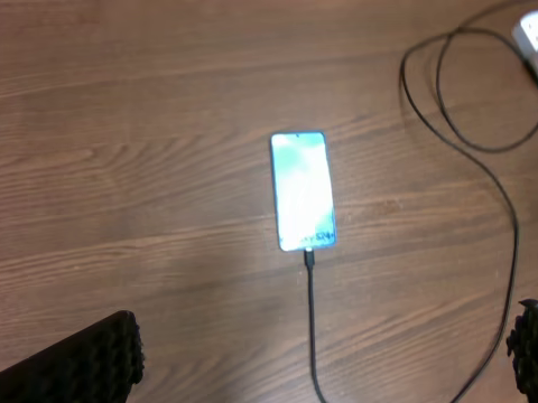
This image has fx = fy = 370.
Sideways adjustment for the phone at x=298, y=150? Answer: 2 cm left
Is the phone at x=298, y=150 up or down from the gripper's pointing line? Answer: down
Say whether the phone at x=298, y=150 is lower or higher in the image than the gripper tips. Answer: higher
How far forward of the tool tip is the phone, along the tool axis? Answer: 40 cm
